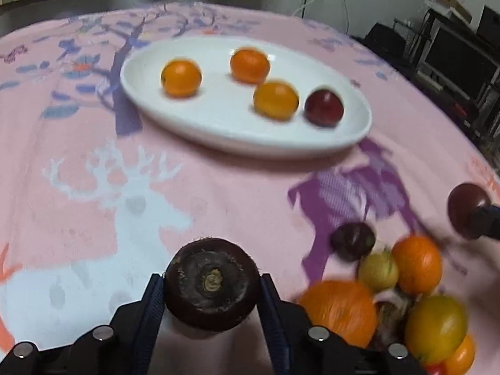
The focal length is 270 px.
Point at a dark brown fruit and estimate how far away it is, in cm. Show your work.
Position in the image: (212, 282)
Opposite edges: (174, 257), (249, 313)
Size in pixels = √((249 - 174)² + (313 - 257)²) = 94 px
True size ≈ 4.0 cm
Distance = focal length × true size / size in pixels = 270 × 4.0 / 94 = 11.5 cm
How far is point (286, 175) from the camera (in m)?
0.200
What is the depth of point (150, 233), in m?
0.159
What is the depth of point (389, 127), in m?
0.281
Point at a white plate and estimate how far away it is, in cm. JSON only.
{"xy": [219, 117], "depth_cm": 23.1}
